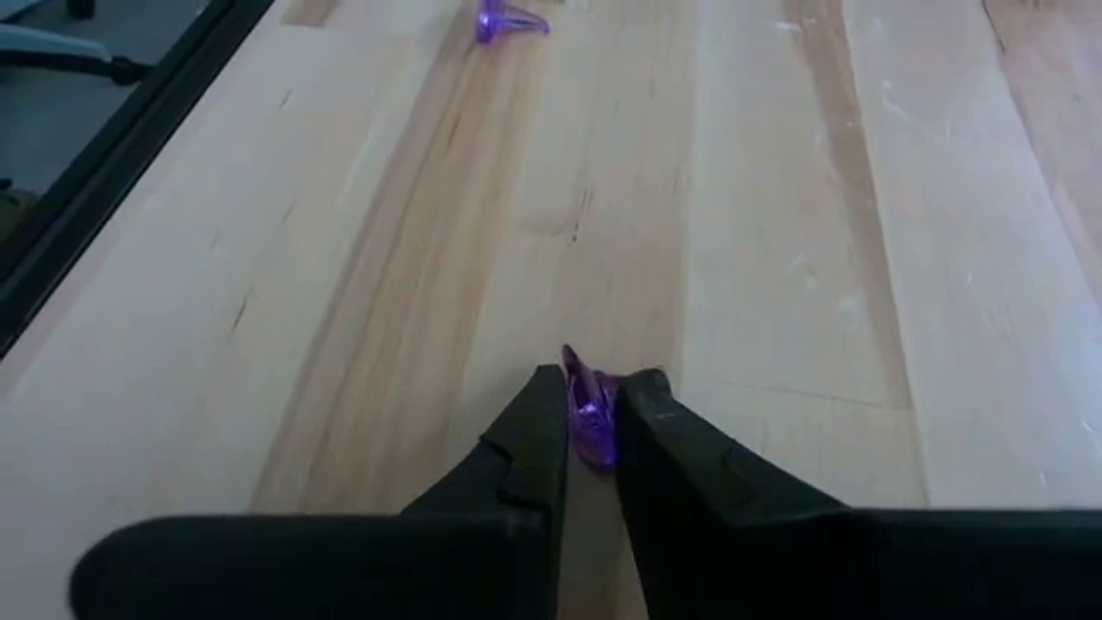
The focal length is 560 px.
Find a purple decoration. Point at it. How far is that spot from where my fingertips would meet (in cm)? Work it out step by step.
Where the fingertips would meet: pixel (601, 403), depth ≈ 10.9 cm
Purple decoration: pixel (591, 386), depth ≈ 10.8 cm
Forward = object depth - fingertip depth = 10.8 - 10.9 = -0.1 cm
Right of the fingertips ≈ -0.2 cm
Down from the fingertips ≈ -0.3 cm
Total distance = √(forward² + right² + down²) = √((-0.1)² + (-0.2)² + (-0.3)²) = 0.4 cm
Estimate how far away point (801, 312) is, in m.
0.121
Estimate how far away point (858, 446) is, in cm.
10.6
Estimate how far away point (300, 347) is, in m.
0.116
